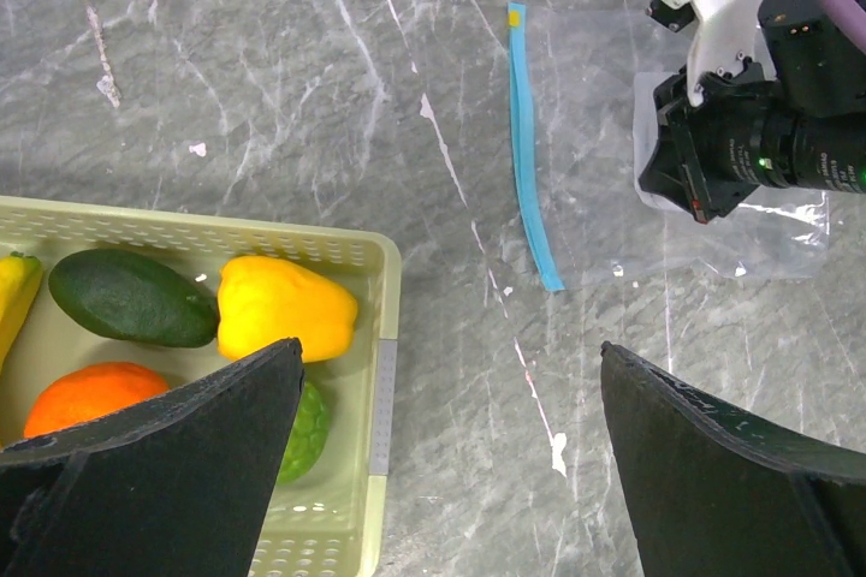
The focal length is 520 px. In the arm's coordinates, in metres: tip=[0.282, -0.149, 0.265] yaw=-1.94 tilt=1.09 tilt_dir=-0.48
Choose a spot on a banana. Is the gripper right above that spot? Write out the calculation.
Banana: at (1, 287)
Spot straight below the gripper: (395, 378)
Offset right in the image ~ -0.238 m
Offset up in the image ~ 0.047 m
Image right, in the arm's axes = (cos(yaw), sin(yaw)) = (cos(-1.94), sin(-1.94)) = (-0.361, -0.933)
Image up, in the arm's axes = (-sin(yaw), cos(yaw)) = (0.933, -0.361)
Move = offset right * image right + offset up * image up = -0.238 * (-0.361, -0.933) + 0.047 * (0.933, -0.361) = (0.130, 0.205) m
Goal = tip + move = (0.282, -0.149) + (0.130, 0.205) = (0.412, 0.056) m
Distance to move = sqrt(0.130**2 + 0.205**2) = 0.243 m
Lined up (within 0.02 m)? 0.243 >= 0.02, so no
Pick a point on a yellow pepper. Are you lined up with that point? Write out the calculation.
Yellow pepper: at (282, 303)
Spot straight below the gripper: (395, 378)
Offset right in the image ~ -0.075 m
Offset up in the image ~ 0.042 m
Image right, in the arm's axes = (cos(yaw), sin(yaw)) = (cos(-1.94), sin(-1.94)) = (-0.361, -0.933)
Image up, in the arm's axes = (-sin(yaw), cos(yaw)) = (0.933, -0.361)
Move = offset right * image right + offset up * image up = -0.075 * (-0.361, -0.933) + 0.042 * (0.933, -0.361) = (0.066, 0.055) m
Goal = tip + move = (0.282, -0.149) + (0.066, 0.055) = (0.348, -0.094) m
Distance to move = sqrt(0.066**2 + 0.055**2) = 0.086 m
Lined up (within 0.02 m)? 0.086 >= 0.02, so no
